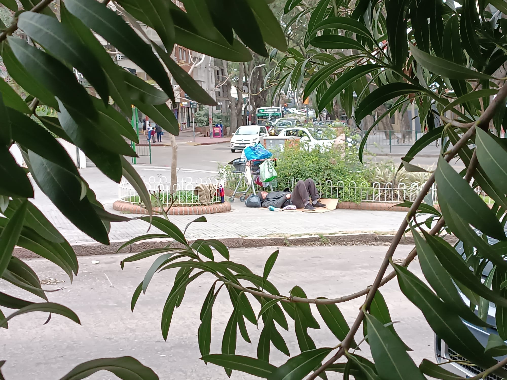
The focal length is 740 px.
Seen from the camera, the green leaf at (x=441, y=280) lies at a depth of 660 mm.
